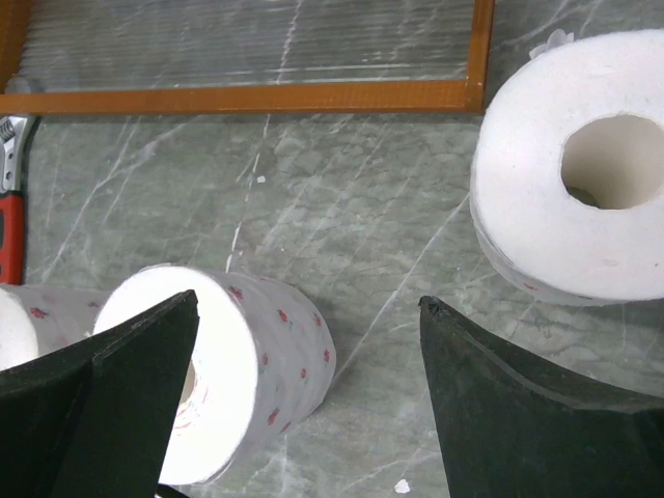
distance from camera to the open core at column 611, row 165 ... 8.1 inches
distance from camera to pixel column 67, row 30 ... 17.9 inches
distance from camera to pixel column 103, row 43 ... 17.2 inches
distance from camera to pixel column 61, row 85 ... 17.6 inches
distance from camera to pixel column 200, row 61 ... 15.5 inches
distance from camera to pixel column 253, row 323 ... 9.0 inches
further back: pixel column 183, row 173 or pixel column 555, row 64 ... Pixel column 183, row 173
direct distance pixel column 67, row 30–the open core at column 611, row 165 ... 20.0 inches
